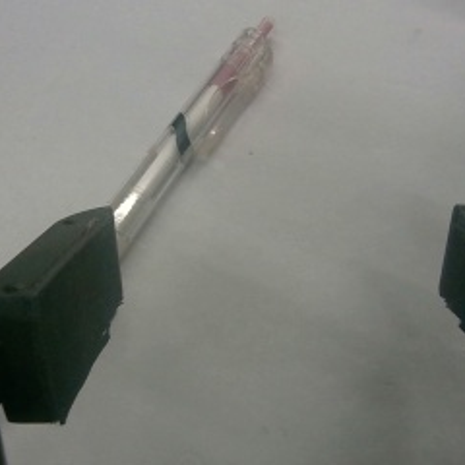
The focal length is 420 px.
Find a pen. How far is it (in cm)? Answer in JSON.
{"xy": [192, 134], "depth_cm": 13.2}
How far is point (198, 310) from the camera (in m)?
0.114
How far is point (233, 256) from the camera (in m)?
0.120
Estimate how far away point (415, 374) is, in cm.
10.6
